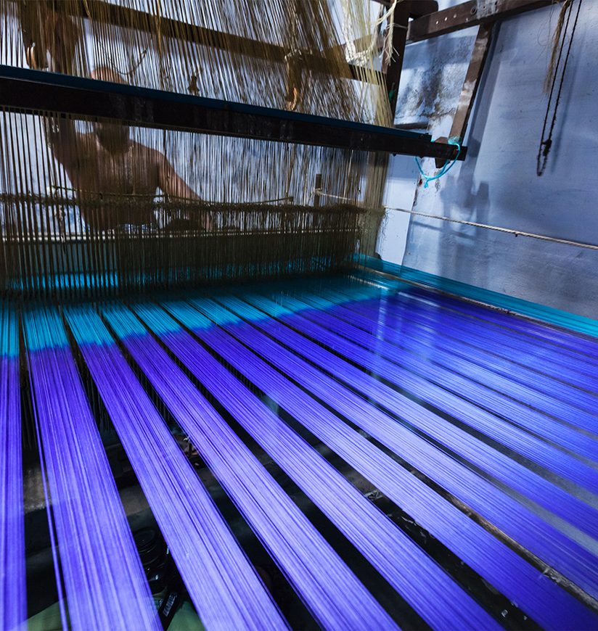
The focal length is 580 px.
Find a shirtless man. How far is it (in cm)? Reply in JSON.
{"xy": [102, 148], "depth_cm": 179.1}
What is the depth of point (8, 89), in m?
1.491
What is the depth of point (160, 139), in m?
1.876
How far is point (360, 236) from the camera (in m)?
2.487
